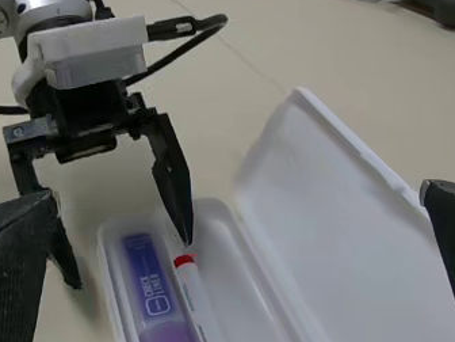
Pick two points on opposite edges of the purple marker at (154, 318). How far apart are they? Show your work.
True size ≈ 2.3 cm
Edge pixels: (137, 323), (181, 312)
Apparent size = √((181 - 137)² + (323 - 312)²) = 45 px
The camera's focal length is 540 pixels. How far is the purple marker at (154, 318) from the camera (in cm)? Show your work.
Depth = focal length × true size / apparent size = 540 × 2.3 / 45 = 27.6 cm
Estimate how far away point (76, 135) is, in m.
0.289
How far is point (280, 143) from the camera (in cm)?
32.3
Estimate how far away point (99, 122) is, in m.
0.291
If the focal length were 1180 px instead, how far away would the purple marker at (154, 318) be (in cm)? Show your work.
Depth = focal length × true size / apparent size = 1180 × 2.3 / 45 = 60.3 cm
